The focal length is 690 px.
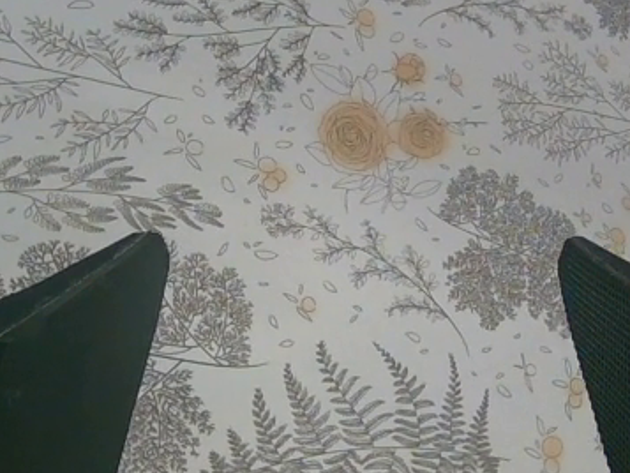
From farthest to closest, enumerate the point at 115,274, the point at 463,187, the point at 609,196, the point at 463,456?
1. the point at 609,196
2. the point at 463,187
3. the point at 463,456
4. the point at 115,274

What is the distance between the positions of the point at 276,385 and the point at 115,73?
16.7cm

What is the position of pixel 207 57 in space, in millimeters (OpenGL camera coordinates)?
(-54, 91, -349)

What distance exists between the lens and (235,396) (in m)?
0.327

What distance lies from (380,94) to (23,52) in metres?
0.179

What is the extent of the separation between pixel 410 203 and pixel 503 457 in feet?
0.461

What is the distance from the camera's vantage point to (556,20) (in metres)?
0.428

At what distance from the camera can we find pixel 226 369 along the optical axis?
0.327 metres

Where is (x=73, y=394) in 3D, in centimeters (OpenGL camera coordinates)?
(-3.7, -2.4, -11.1)

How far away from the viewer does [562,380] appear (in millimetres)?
384

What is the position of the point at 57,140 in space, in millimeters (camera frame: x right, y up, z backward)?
(-117, 44, -320)

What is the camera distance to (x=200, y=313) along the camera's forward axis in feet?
1.074

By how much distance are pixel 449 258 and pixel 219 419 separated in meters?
0.144

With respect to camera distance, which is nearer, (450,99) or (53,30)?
(53,30)

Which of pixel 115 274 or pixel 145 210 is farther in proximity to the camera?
pixel 145 210

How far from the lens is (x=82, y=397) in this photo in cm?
11.4

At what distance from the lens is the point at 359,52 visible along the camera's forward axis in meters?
0.377

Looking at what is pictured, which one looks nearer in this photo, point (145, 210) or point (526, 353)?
point (145, 210)

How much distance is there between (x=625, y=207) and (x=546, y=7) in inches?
5.41

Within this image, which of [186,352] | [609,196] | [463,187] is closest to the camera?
[186,352]

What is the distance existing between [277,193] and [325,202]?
25 mm

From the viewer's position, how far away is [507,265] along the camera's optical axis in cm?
38.4

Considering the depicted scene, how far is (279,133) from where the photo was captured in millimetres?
354
